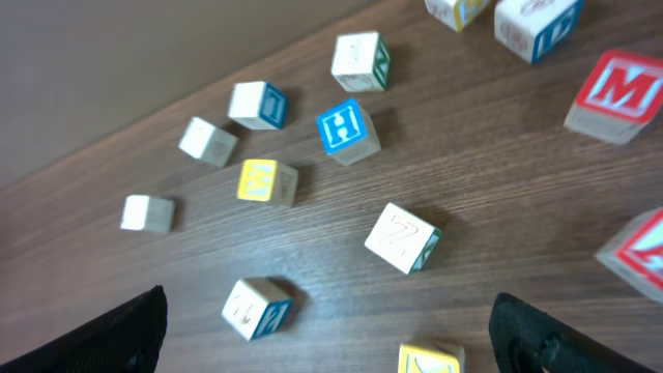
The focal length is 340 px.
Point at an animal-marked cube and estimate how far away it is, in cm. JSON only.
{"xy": [259, 304], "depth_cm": 22.0}
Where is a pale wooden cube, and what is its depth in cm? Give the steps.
Location: (148, 210)
Edge pixels: (146, 230), (149, 196)
Apparent span = √((149 − 146)² + (230 − 196)²) = 34 px
True span ≈ 3.0 cm
Distance from the camera = focal length × true span / apparent span = 340 × 3.0 / 34 = 30.0 cm
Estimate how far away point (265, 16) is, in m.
0.27
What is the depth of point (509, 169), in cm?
19.9
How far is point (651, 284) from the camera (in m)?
0.14
